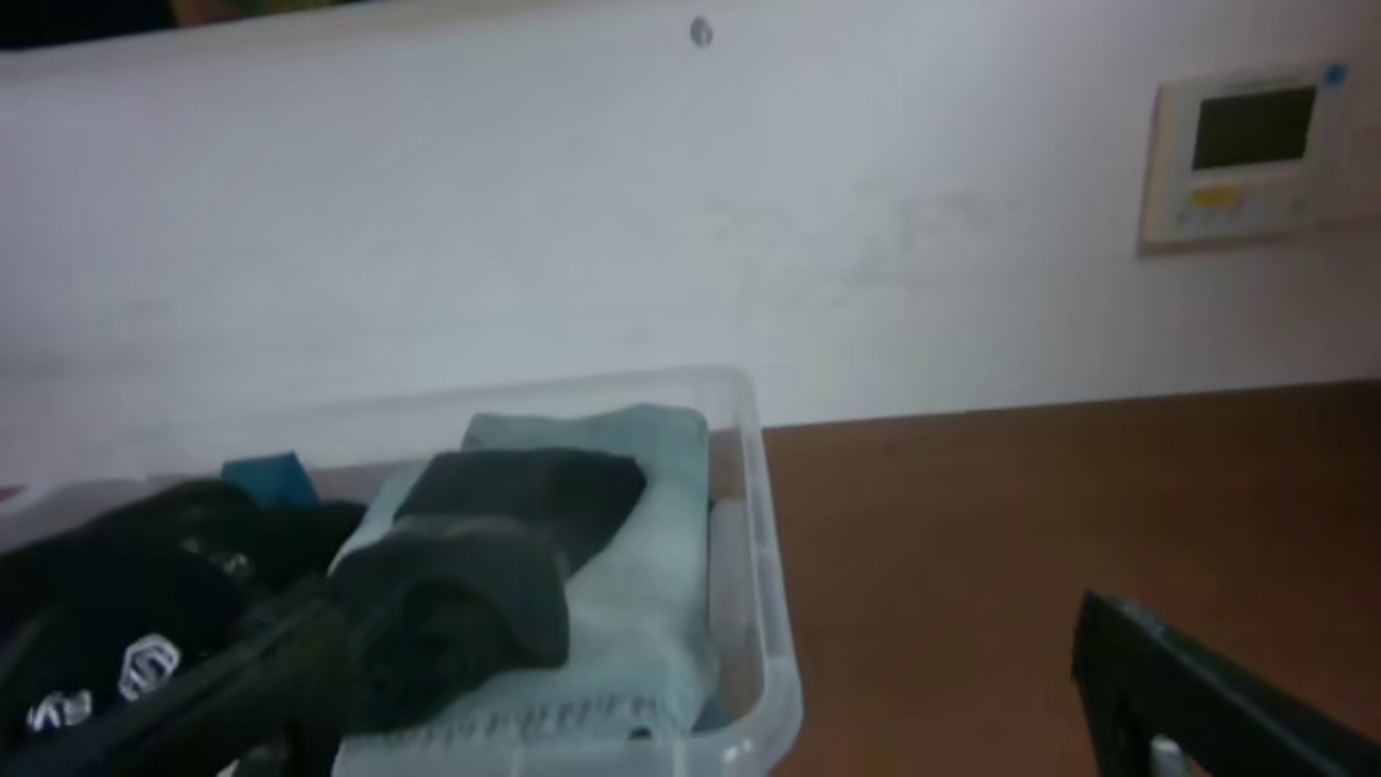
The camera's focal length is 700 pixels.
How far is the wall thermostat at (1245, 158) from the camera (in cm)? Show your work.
True size ≈ 12.6 cm
Opposite edges: (1238, 73), (1252, 236)
Size in pixels = √((1252 − 1238)² + (236 − 73)²) = 164 px
Distance from the camera = focal length × true size / size in pixels = 700 × 12.6 / 164 = 53.8 cm
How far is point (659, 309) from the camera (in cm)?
61.7
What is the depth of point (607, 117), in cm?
55.8
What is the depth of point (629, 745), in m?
0.174
